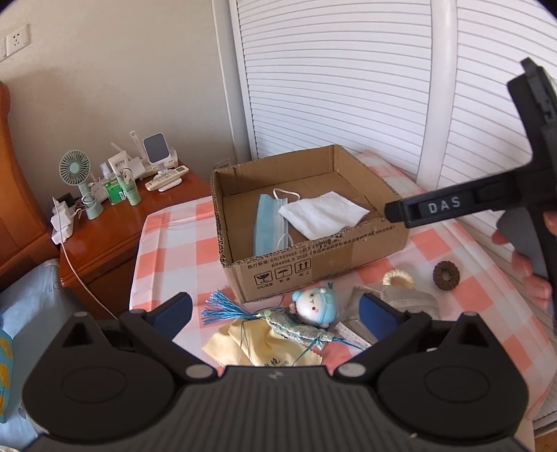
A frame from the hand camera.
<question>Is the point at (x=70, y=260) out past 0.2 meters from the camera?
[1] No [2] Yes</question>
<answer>2</answer>
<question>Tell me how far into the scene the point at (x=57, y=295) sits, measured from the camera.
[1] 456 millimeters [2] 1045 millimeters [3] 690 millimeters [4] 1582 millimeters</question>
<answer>1</answer>
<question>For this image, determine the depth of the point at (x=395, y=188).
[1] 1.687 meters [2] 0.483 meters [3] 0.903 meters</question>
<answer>2</answer>
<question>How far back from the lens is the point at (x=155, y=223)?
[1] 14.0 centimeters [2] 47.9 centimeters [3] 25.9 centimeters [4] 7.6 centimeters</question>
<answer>2</answer>
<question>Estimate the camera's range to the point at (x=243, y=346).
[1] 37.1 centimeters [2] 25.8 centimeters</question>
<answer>2</answer>
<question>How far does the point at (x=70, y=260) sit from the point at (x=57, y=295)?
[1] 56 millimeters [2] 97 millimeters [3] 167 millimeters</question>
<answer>2</answer>
